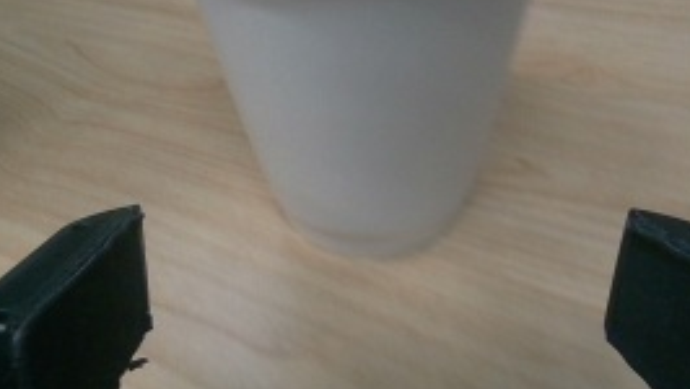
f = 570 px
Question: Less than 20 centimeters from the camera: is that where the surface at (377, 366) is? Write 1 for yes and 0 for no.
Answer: 1

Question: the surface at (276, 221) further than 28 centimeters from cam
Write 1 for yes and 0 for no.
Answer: 0

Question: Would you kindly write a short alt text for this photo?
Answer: Close-up of a gripper's dark jaws on either side of a pale, tapered cup on a wood-grain surface.

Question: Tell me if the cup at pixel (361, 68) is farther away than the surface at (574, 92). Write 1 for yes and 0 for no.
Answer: 0

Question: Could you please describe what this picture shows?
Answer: A pale, frosted-looking tapered cup stands on a light wood-grain surface, with the two dark jaws of a gripper visible at the lower corners.

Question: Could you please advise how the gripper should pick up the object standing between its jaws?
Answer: Please close the jaws gently around its sides and keep it upright while lifting, in case there is something inside.

